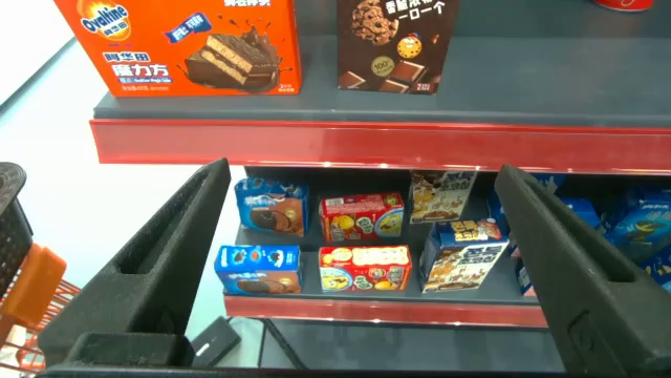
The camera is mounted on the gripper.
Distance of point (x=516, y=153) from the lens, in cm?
approximately 27.8 centimeters

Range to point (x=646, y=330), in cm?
approximately 6.8 centimeters

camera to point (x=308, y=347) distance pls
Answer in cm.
approximately 80.6 centimeters

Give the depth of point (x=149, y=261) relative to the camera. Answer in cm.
approximately 8.5 centimeters

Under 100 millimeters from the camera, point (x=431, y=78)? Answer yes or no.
no

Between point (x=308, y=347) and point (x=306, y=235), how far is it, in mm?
approximately 328 millimeters

